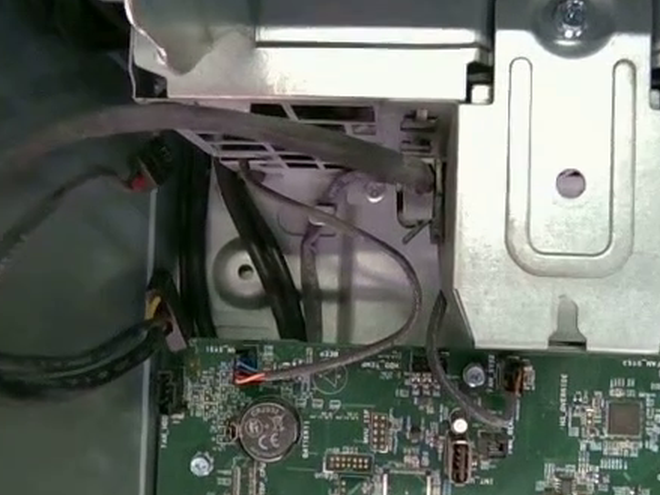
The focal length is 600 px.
camera range to the spot at pixel (469, 65):
13.1 centimetres
the spot at pixel (102, 443) z distance from camera:
17.8 centimetres
the spot at pixel (256, 334) to the spot at pixel (102, 443) straight line:
6.9 centimetres
the spot at pixel (200, 167) depth from viewpoint:
23.0 centimetres
the spot at pixel (125, 286) distance from lens:
19.1 centimetres
the spot at pixel (256, 334) camera depth:
22.9 centimetres
